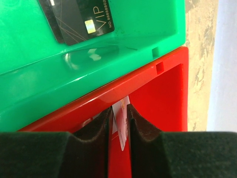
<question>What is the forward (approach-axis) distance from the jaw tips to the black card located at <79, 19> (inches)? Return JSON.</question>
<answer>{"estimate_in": 1.9}</answer>
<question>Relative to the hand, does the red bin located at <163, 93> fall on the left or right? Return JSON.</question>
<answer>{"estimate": "right"}</answer>
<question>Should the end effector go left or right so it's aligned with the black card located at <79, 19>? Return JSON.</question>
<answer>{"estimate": "left"}</answer>
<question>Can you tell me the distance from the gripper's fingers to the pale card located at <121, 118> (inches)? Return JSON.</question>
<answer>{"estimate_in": 0.5}</answer>
